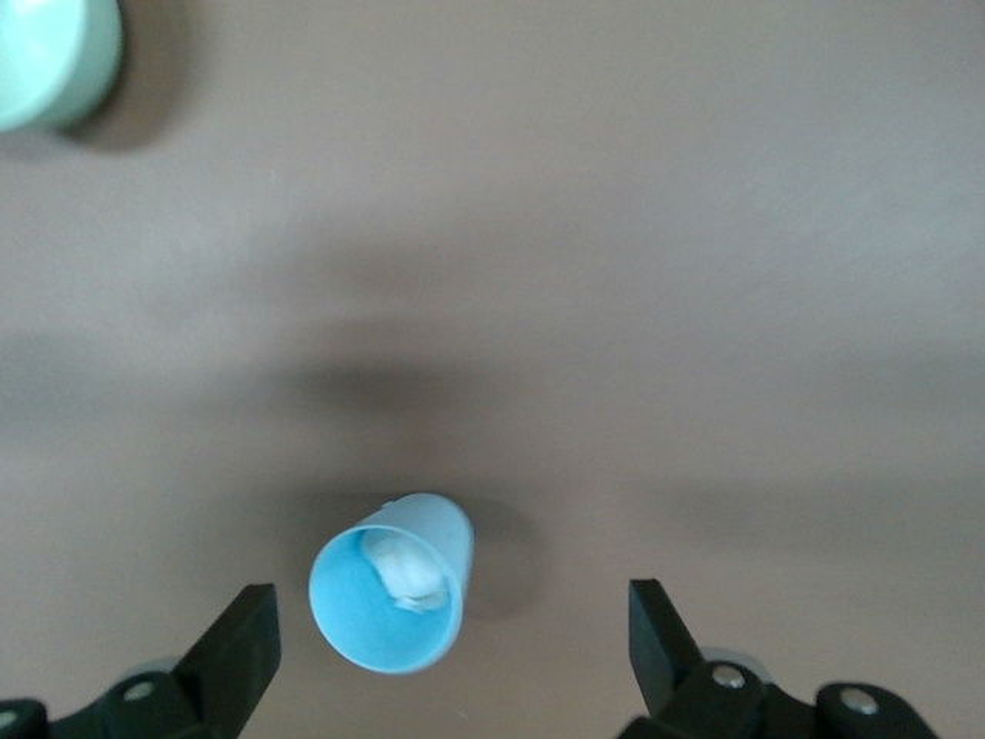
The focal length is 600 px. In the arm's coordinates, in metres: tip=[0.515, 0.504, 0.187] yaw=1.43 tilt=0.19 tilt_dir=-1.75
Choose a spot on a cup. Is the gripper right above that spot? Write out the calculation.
Cup: at (388, 584)
Spot straight below the gripper: (534, 441)
Gap right in the image ~ -0.071 m
Gap up in the image ~ -0.067 m
Image right, in the arm's axes = (cos(yaw), sin(yaw)) = (cos(1.43), sin(1.43)) = (0.140, 0.990)
Image up, in the arm's axes = (-sin(yaw), cos(yaw)) = (-0.990, 0.140)
Move = gap right * image right + gap up * image up = -0.071 * (0.140, 0.990) + (-0.067) * (-0.990, 0.140) = (0.056, -0.080) m
New position = tip + move = (0.515, 0.504) + (0.056, -0.080) = (0.571, 0.424) m
Length of the move = sqrt(0.056**2 + (-0.080)**2) = 0.098 m
Lined up (within 0.02 m)? 0.098 >= 0.02, so no
